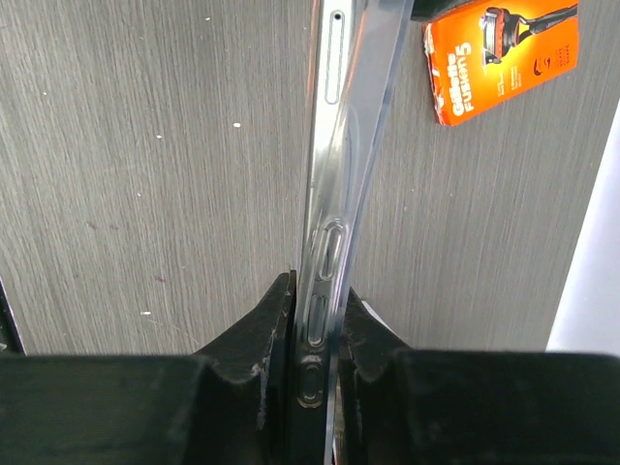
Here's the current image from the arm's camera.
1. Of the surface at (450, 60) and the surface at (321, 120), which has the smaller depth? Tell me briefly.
That would be the surface at (321, 120).
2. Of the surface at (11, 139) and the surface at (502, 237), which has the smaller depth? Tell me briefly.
That would be the surface at (11, 139).
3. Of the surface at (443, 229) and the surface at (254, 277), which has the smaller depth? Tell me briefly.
That would be the surface at (254, 277).
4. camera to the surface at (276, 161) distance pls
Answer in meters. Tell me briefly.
About 0.377 m from the camera.
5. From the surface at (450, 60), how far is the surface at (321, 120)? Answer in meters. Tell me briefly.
Around 0.351 m, point to point.
